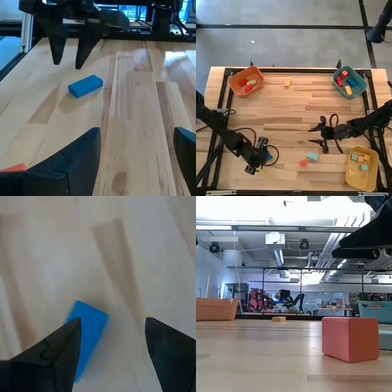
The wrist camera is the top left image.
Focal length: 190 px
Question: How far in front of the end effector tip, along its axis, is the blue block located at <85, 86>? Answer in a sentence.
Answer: Moving straight along its axis, the tool tip reaches the level of the blue block located at <85, 86> after 23.7 cm.

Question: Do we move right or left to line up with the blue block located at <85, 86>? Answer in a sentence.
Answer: With respect to the fingers, the blue block located at <85, 86> is located on the left.

